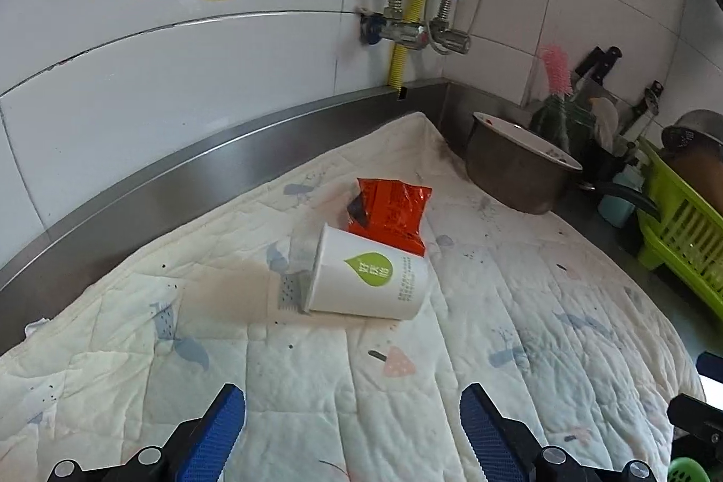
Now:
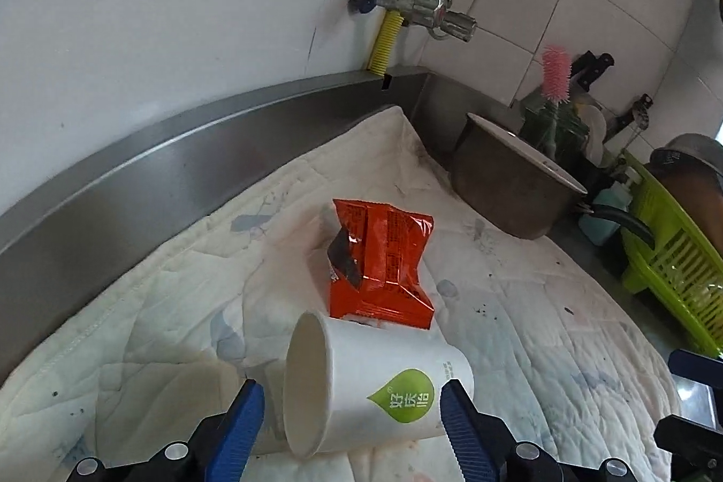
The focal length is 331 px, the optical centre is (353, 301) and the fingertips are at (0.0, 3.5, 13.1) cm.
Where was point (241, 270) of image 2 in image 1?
[291, 221]
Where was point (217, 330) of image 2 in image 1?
[271, 254]
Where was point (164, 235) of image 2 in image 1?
[238, 191]
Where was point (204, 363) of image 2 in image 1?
[260, 272]
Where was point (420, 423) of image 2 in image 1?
[387, 294]
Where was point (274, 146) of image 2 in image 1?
[314, 141]
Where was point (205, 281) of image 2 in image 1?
[266, 223]
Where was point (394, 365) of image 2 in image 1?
[366, 250]
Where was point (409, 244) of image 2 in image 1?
[410, 205]
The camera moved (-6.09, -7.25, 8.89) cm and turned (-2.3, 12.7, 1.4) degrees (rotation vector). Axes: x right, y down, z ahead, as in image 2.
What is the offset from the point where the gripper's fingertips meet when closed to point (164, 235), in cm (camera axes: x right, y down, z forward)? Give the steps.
In image 1: (238, 191)
Lens distortion: too large to triangulate
Depth by eye ≈ 15.0 cm
Right of the camera ≈ -9.9 cm
Down from the camera ≈ -3.4 cm
From the fingertips = (right, down, depth) − fingertips = (-9.9, -3.4, 15.0) − (0.0, 3.5, 13.1) = (-9.9, -6.9, 1.9) cm
Between the fingers? no
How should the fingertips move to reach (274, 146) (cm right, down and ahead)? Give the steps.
In image 1: (314, 141)
Lens distortion: large, but it has little effect on this depth
Without the rotation = (314, 141) rotated by (2.3, -12.7, -1.4) degrees = (230, 117)
Disparity in x = 230 − 274 = -44 px
Pixels from centre = 230 − 353 = -123 px
Depth = (focal length × move right − pixels from centre × move ahead) ÷ disparity = (331 × (-6.09) − (-123) × 8.89) ÷ (-44) = (-2015.79 − (-1093.47)) ÷ (-44) = -922.32 ÷ (-44) = 21.0 cm
Right of the camera ≈ -5.6 cm
Down from the camera ≈ -10.8 cm
From the fingertips = (right, down, depth) − fingertips = (-5.6, -10.8, 21.0) − (0.0, 3.5, 13.1) = (-5.6, -14.3, 7.9) cm
Between the fingers? no
